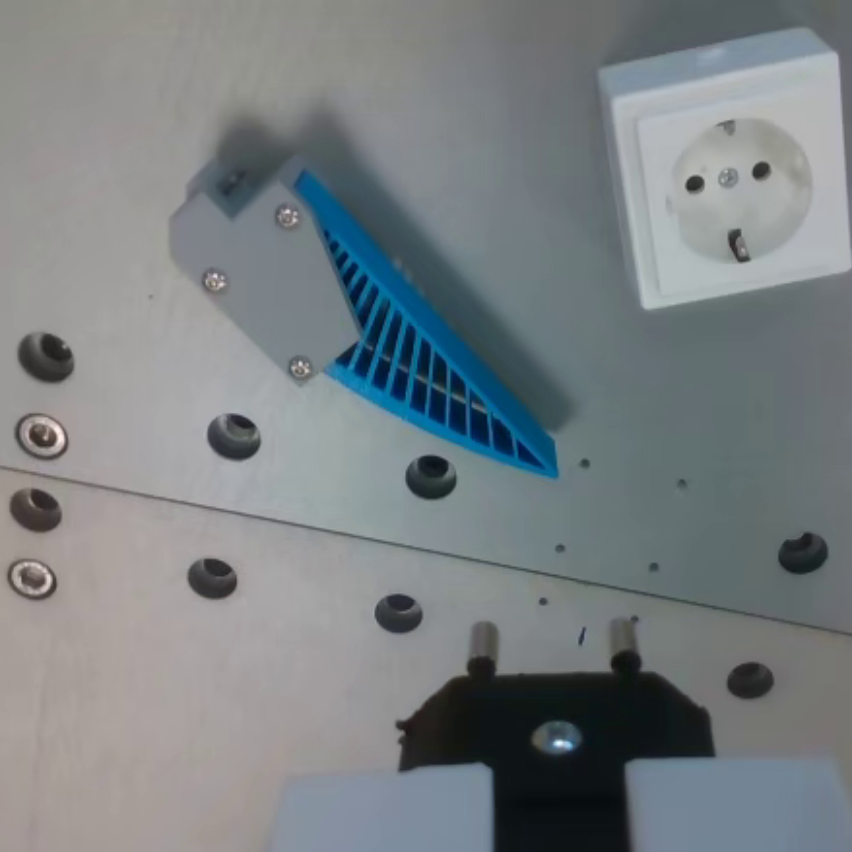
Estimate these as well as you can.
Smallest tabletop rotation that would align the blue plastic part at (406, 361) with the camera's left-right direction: 48 deg
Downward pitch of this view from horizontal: 64 deg
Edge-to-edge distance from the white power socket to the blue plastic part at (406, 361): 0.059m
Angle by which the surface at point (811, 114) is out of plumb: 80 deg
